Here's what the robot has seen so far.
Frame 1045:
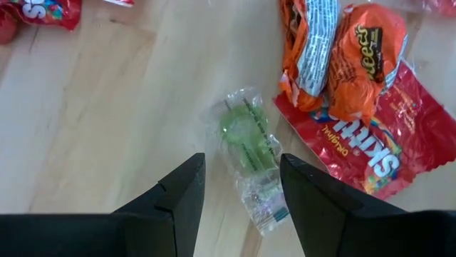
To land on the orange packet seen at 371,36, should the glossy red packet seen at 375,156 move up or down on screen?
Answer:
up
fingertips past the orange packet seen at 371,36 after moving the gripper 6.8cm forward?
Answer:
yes
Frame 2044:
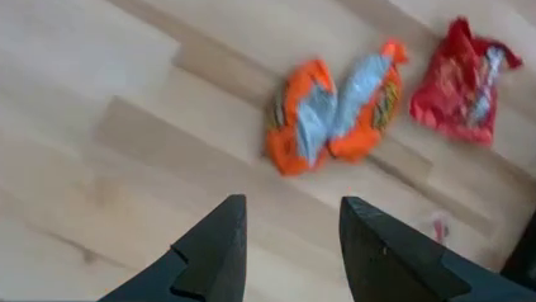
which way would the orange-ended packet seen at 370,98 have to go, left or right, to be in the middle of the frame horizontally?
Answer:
left
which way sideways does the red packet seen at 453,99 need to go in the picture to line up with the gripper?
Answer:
left
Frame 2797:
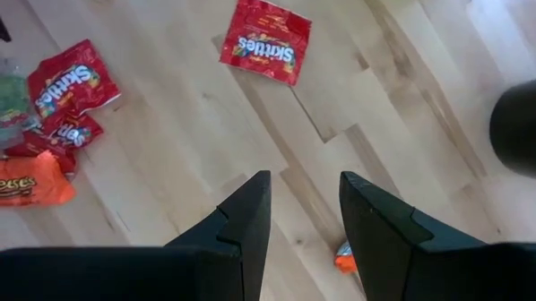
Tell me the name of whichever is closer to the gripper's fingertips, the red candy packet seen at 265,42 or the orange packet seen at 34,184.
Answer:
red candy packet
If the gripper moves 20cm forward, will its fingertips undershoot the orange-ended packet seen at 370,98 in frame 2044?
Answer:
no
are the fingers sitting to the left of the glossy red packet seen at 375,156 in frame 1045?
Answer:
yes
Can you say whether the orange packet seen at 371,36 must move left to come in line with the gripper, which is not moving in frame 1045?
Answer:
yes
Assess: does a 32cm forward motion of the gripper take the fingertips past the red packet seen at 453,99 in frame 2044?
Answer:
yes
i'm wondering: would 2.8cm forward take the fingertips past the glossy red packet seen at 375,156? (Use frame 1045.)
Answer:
yes
